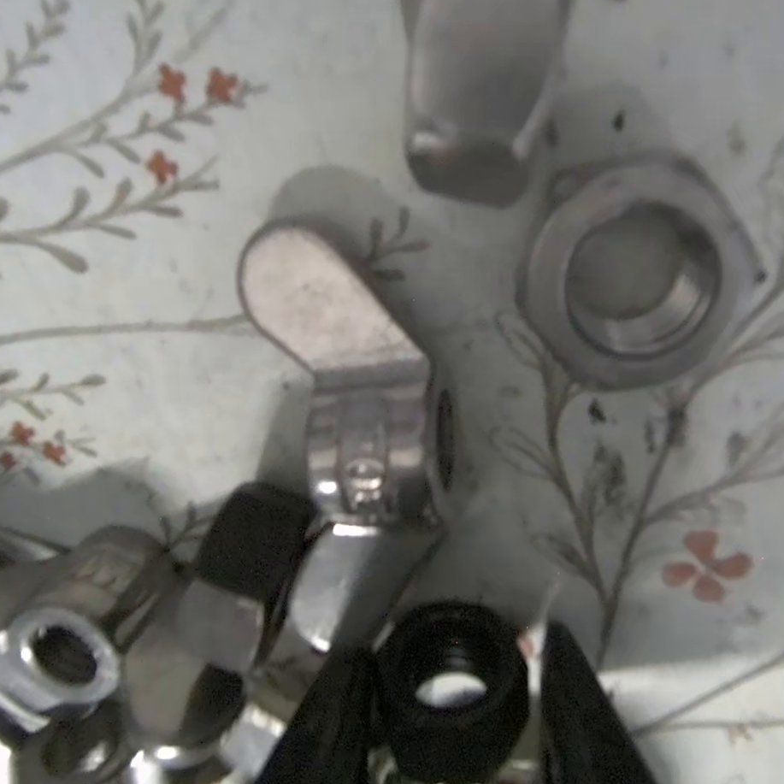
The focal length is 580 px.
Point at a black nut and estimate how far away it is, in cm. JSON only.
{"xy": [448, 745], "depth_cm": 7.9}
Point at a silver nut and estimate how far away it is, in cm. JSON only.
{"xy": [642, 274], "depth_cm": 7.2}
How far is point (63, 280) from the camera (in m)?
0.084
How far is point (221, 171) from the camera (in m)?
0.077
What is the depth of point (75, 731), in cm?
10.1
